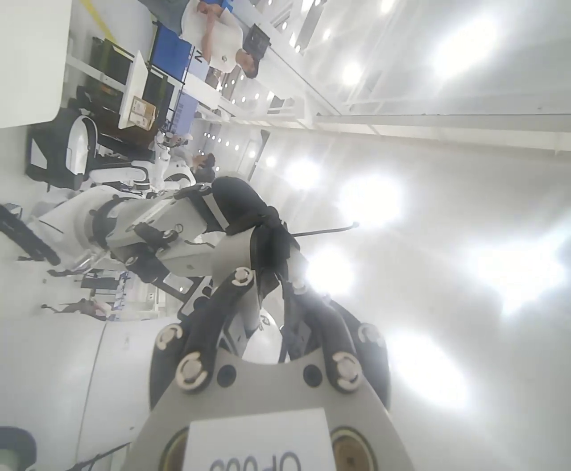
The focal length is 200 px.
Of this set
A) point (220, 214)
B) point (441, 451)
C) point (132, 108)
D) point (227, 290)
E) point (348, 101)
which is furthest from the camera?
point (348, 101)

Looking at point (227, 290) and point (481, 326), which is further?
point (481, 326)

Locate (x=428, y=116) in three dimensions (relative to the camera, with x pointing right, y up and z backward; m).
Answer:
(2.408, 1.830, -3.104)

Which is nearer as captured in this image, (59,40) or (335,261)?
(59,40)

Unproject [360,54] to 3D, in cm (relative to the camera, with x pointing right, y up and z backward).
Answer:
(187.3, 390.1, -432.7)

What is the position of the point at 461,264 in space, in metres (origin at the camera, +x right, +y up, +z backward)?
(2.441, -0.396, -2.597)

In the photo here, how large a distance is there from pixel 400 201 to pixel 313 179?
208.2cm

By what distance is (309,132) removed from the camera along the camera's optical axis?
17.263ft

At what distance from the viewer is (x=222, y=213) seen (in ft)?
0.554

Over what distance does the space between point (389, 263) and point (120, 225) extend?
12.404 feet

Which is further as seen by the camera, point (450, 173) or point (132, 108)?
point (450, 173)

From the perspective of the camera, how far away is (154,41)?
4.353 m

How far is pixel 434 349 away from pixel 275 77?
20.008 ft

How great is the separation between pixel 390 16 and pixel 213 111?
4.930 m

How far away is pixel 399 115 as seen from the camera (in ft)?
11.369

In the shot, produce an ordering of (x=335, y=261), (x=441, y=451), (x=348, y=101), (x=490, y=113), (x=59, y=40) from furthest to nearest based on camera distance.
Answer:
(x=348, y=101)
(x=335, y=261)
(x=490, y=113)
(x=441, y=451)
(x=59, y=40)

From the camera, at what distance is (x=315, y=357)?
0.065 metres

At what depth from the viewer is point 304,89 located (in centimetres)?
474.9

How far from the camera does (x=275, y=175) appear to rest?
5817 mm

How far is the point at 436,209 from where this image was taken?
297.8cm

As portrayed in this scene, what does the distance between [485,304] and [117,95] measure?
4900 mm

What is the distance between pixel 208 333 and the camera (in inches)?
2.79

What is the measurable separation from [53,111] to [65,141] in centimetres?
182.2
